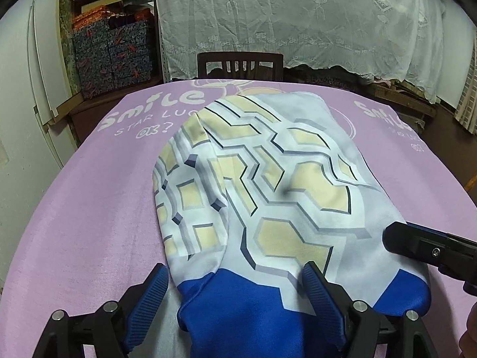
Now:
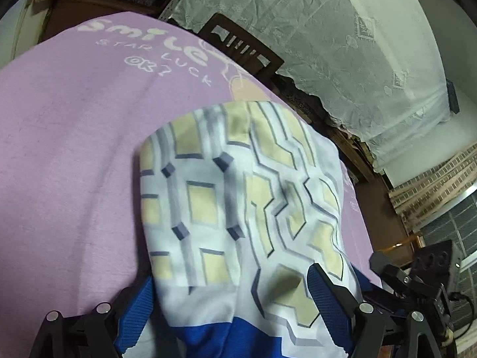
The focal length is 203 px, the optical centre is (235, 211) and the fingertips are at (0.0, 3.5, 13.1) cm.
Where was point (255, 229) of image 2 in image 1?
[236, 196]
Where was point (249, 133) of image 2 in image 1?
[206, 131]
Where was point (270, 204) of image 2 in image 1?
[245, 172]
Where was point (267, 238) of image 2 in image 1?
[250, 200]
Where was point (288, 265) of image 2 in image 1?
[272, 216]
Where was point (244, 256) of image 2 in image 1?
[229, 221]
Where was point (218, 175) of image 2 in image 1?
[193, 171]
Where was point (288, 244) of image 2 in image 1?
[270, 197]
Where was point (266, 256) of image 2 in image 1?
[250, 215]
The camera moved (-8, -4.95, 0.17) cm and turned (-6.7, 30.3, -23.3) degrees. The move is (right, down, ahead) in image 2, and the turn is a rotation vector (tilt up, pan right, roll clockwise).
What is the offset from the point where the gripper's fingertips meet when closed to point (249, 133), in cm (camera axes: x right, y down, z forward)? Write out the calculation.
Same point in image 1: (206, 131)
Lens distortion: small
Without the rotation = (206, 131) rotated by (6.7, -30.3, 23.3) degrees = (127, 50)
Shift in x = 127 - 249 = -122 px
Pixels from centre = 127 - 235 = -108 px
Depth = (focal length × move right - pixels from centre × move ahead) / shift = (203 × (-8) - (-108) × 0.17) / (-122) = (-1624 - (-18.36)) / (-122) = -1605.64 / (-122) = 13.2 cm
Right of the camera ≈ 0.9 cm
Down from the camera ≈ -5.3 cm
From the fingertips = (right, down, depth) - fingertips = (0.9, -5.3, 13.2) - (0.0, 3.5, 13.1) = (0.9, -8.8, 0.1) cm
Between the fingers? no
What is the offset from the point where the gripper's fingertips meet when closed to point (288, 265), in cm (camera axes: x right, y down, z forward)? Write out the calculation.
Same point in image 1: (272, 216)
Lens distortion: small
Without the rotation = (272, 216) rotated by (6.7, -30.3, 23.3) degrees = (164, 184)
Shift in x = 164 - 288 = -124 px
Pixels from centre = 164 - 235 = -71 px
Depth = (focal length × move right - pixels from centre × move ahead) / shift = (203 × (-8) - (-71) × 0.17) / (-124) = (-1624 - (-12.07)) / (-124) = -1611.93 / (-124) = 13.0 cm
Right of the camera ≈ 3.6 cm
Down from the camera ≈ 3.7 cm
From the fingertips = (right, down, depth) - fingertips = (3.6, 3.7, 13.0) - (0.0, 3.5, 13.1) = (3.6, 0.2, -0.1) cm
Between the fingers? maybe
